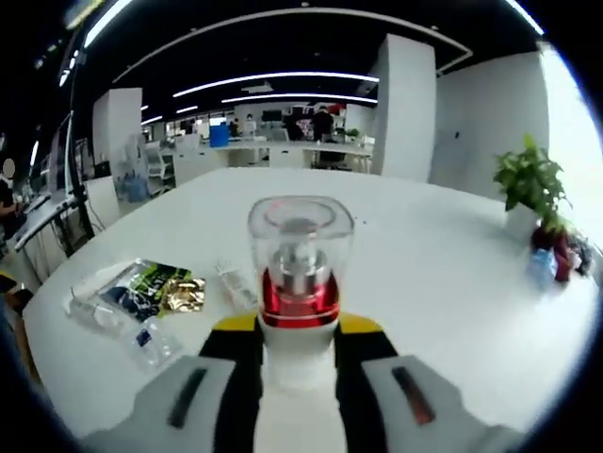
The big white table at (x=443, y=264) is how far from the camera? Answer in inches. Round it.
12in
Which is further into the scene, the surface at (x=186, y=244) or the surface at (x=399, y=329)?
the surface at (x=186, y=244)
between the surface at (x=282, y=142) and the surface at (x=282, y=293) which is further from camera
the surface at (x=282, y=142)
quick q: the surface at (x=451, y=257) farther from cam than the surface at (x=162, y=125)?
no
